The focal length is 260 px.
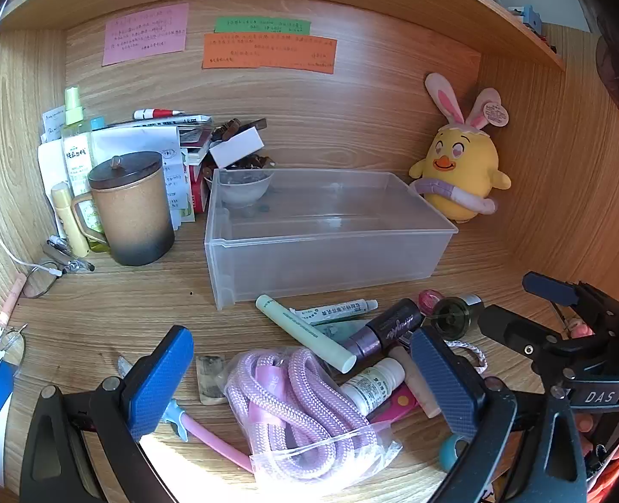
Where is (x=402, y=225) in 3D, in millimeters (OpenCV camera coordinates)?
(133, -37, 362)

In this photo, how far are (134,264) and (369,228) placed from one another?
31.9cm

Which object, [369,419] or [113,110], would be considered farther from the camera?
[113,110]

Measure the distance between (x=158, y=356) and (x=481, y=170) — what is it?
0.464 metres

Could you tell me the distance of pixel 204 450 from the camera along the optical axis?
13.0 cm

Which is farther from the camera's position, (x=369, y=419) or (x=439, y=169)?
(x=439, y=169)

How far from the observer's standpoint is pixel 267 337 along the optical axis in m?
0.217

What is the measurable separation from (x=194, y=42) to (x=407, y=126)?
40.4 cm

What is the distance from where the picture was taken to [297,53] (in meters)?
0.326

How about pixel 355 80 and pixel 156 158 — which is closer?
pixel 156 158

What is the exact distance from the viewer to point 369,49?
338 millimetres

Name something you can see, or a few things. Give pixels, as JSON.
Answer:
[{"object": "bagged rope", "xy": [302, 409]}]

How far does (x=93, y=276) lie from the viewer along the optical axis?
235mm

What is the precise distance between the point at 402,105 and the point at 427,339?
1.508ft

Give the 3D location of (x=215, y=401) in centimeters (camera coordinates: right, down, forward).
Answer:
(-6.7, 10.7, 15.8)

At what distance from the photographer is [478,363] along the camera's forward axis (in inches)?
8.01

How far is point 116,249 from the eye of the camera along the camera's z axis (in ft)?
0.779

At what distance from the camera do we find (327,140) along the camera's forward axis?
43.1cm
